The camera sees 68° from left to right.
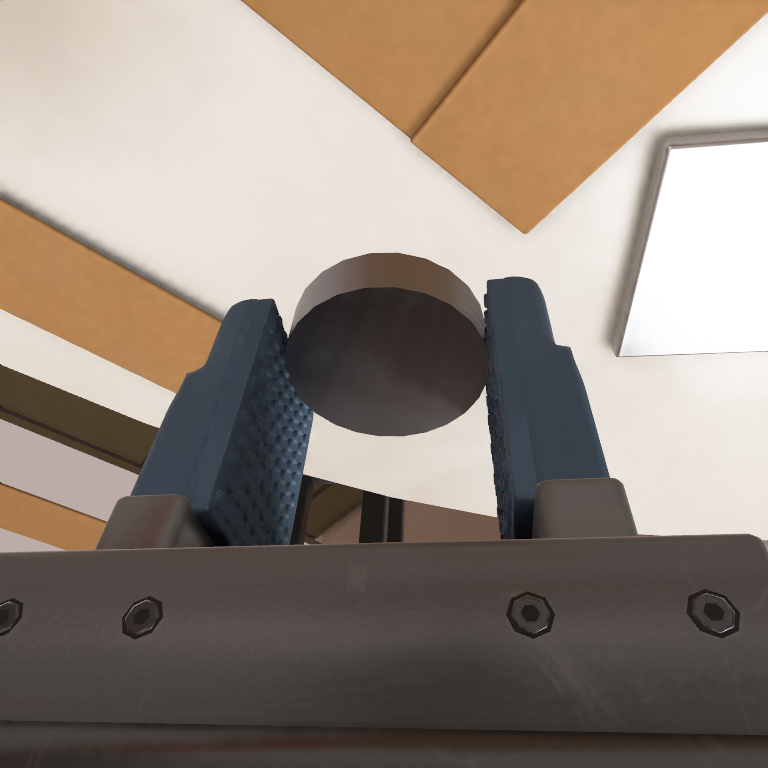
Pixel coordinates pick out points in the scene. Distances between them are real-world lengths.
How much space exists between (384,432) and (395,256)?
44 mm

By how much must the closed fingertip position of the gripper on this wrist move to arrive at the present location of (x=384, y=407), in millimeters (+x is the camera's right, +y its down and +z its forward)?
(-1, 12, 1)

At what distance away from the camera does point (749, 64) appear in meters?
0.19

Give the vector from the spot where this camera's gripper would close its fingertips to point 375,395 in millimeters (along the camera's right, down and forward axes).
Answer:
(-3, 9, -2)

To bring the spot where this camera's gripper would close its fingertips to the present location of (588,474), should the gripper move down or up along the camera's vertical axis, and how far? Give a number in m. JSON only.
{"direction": "down", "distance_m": 0.019}

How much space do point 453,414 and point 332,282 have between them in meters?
0.04

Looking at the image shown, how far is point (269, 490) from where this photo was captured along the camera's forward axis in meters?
0.11

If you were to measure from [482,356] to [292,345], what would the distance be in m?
0.04

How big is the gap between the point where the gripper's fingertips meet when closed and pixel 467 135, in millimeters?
110

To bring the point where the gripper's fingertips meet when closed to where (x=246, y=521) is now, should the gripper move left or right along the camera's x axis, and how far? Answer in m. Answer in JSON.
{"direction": "left", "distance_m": 0.025}

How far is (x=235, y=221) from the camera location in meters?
0.24

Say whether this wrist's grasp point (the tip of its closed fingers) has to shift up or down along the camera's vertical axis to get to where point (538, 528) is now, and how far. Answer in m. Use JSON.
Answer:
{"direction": "down", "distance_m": 0.026}

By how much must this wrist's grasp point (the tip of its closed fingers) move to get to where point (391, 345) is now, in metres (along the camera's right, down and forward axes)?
(0.000, -0.001, -0.013)

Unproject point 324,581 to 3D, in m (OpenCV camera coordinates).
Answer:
(-0.007, 0.023, 0.065)

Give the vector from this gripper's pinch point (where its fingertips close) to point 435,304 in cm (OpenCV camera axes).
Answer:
(0.9, -0.9, -2.1)

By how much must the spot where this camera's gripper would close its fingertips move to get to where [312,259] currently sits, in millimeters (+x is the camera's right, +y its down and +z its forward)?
(-32, -47, 116)

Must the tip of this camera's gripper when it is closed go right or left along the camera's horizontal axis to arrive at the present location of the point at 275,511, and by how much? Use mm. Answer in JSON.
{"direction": "left", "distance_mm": 23}

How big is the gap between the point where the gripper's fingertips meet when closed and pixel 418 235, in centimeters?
11.9

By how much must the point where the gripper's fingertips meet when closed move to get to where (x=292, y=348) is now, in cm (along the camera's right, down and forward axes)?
(-2.1, -0.1, -1.1)

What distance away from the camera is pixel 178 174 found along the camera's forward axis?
0.22 metres
